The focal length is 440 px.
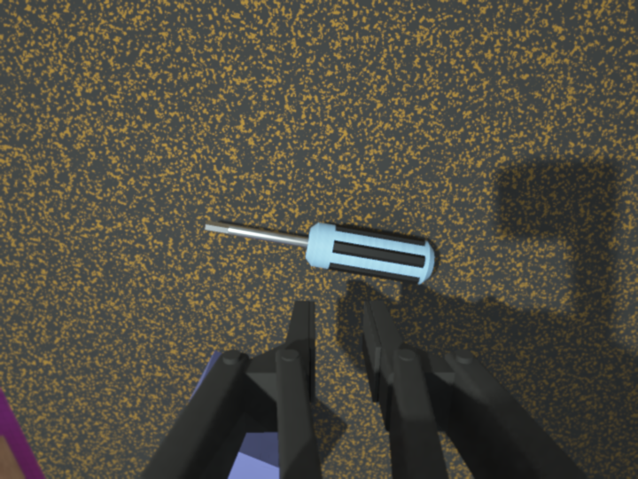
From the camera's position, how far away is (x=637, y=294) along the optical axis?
204 mm

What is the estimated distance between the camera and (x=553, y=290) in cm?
20.4

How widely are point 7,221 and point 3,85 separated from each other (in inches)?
2.31

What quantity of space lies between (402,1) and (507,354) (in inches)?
6.56

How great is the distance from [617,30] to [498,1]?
47mm

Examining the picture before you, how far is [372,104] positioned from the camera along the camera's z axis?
0.18 metres

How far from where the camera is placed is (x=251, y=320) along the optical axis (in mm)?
212

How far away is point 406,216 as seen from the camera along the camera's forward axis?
0.633 feet

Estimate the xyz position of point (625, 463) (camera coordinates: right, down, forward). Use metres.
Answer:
(0.167, 0.122, 0.238)

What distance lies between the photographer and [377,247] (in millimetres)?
179

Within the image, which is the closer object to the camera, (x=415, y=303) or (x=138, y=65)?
(x=138, y=65)

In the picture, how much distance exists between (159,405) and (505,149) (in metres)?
0.21

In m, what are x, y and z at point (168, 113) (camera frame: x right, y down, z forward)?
(-0.062, -0.051, 0.180)

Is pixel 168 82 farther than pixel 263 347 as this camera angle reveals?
No

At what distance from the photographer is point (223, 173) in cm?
18.8

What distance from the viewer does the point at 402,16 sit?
0.17 meters

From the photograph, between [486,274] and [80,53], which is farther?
[486,274]
